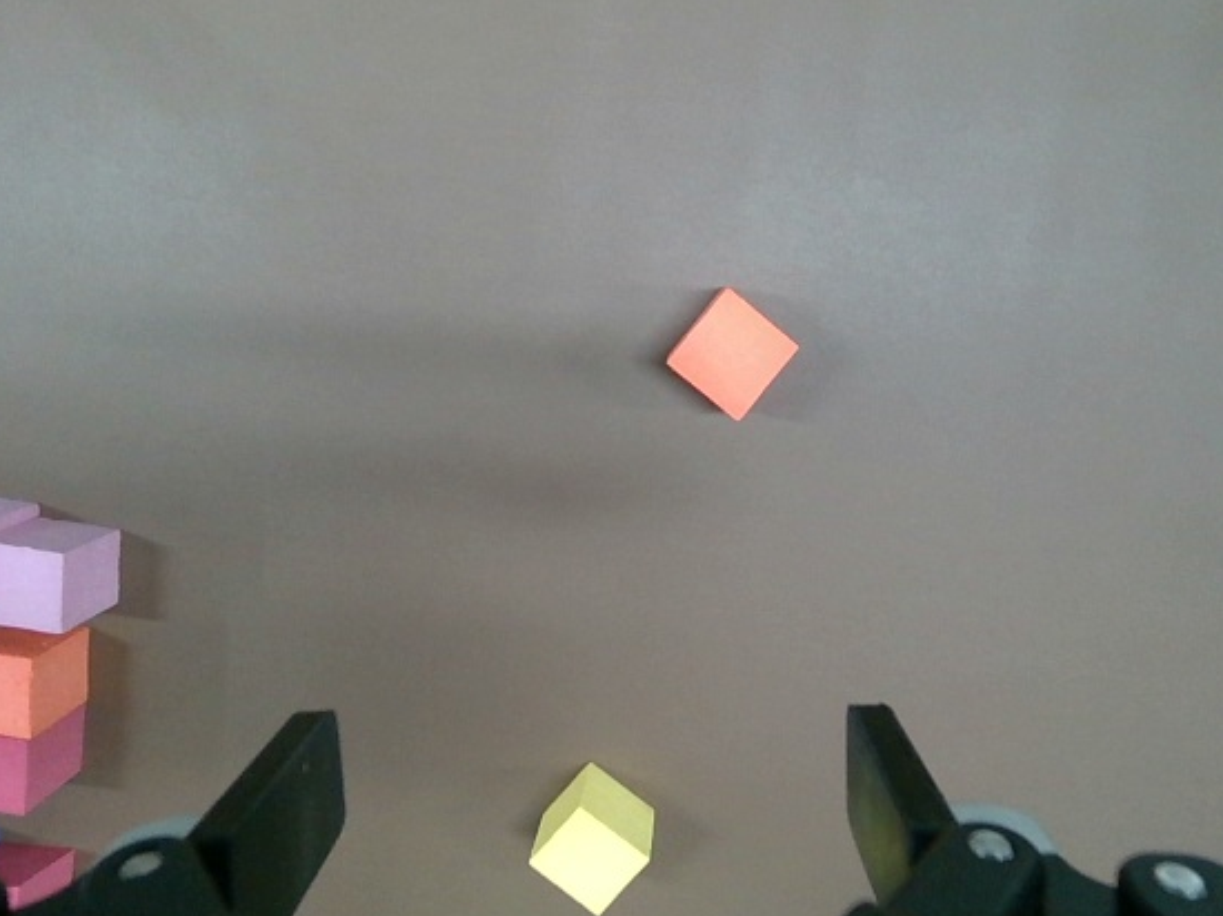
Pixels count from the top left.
Question: Relative to the orange block at (16, 681), how far left/right, up/down and forward/back is the low block at (594, 832), using the camera's directions?
a: 40.6 centimetres to the right, 10.6 centimetres down and 0.3 centimetres forward
b: 40.6 centimetres to the left, 10.6 centimetres up and 0.3 centimetres forward
c: 40.6 centimetres to the left, 10.6 centimetres down and 0.3 centimetres forward
d: 40.6 centimetres to the right, 10.6 centimetres up and 0.3 centimetres forward
Answer: a

Question: In terms of width, is the low block at (594, 832) smaller than 5 centimetres?
a: Yes
b: No
Answer: b

